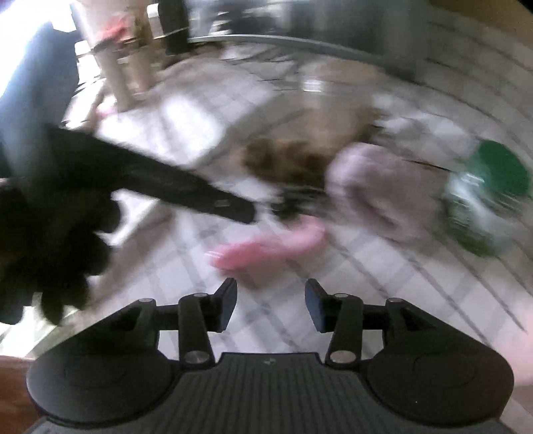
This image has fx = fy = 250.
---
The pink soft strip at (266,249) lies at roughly 21.9 centimetres from the camera.
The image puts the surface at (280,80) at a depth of 34.9 centimetres.
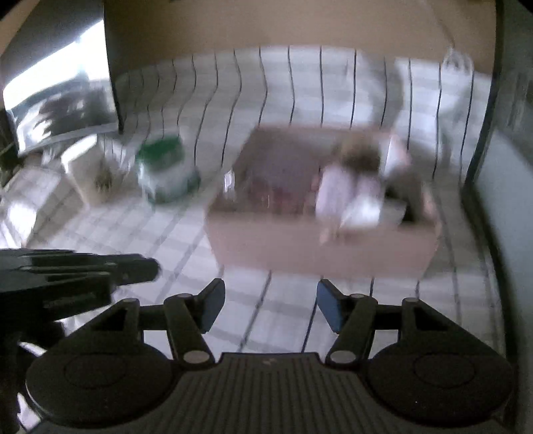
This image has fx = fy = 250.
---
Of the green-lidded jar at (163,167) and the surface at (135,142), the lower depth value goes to the green-lidded jar at (163,167).
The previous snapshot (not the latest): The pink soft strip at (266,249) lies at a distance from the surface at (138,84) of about 72.1 centimetres.
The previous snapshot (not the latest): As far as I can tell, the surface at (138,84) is 59.6 centimetres from the camera.
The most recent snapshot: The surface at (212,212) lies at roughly 20.9 centimetres from the camera.
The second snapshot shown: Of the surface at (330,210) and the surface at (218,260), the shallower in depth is the surface at (330,210).
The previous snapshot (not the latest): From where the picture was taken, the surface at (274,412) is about 3.9 centimetres away.
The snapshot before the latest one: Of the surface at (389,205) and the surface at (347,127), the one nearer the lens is the surface at (389,205).
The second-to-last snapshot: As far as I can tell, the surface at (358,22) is 20.1 centimetres from the camera.
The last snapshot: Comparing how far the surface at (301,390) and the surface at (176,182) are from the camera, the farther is the surface at (176,182).
